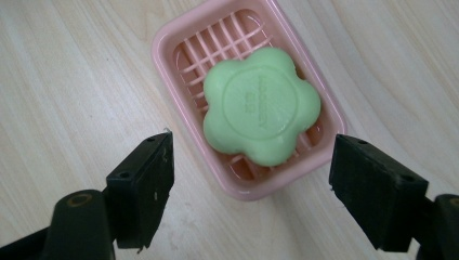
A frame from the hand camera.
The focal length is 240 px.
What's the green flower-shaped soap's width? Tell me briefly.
6.0 cm, roughly.
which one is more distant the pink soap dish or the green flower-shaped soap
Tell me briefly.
The pink soap dish is further away.
